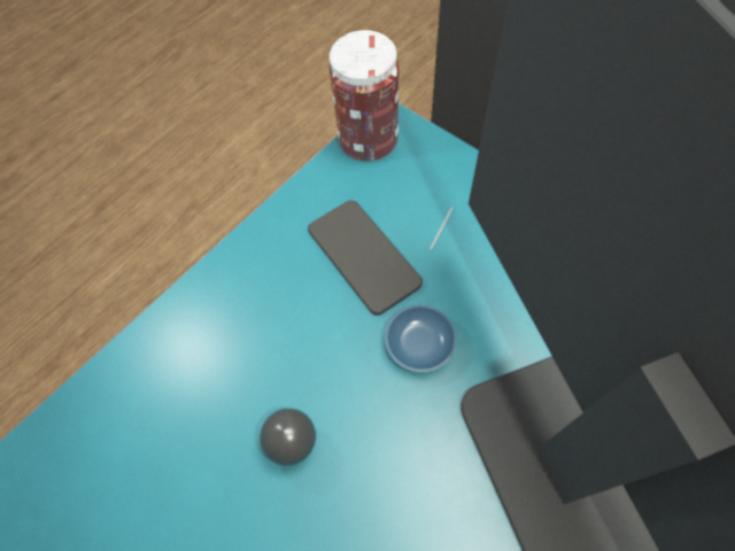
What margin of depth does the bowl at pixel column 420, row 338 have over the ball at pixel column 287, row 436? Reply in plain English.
9.4 centimetres behind.

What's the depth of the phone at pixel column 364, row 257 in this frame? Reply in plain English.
Somewhere near 67.4 centimetres.

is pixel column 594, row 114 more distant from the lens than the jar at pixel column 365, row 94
Nope

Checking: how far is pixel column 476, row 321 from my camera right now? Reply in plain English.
I'd estimate 63.8 centimetres.

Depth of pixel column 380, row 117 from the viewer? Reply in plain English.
Estimated at 67.6 centimetres.

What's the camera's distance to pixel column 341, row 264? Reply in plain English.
Estimated at 67.1 centimetres.

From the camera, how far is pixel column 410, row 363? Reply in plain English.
61.1 centimetres from the camera.

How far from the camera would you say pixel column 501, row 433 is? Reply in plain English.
About 57.0 centimetres.

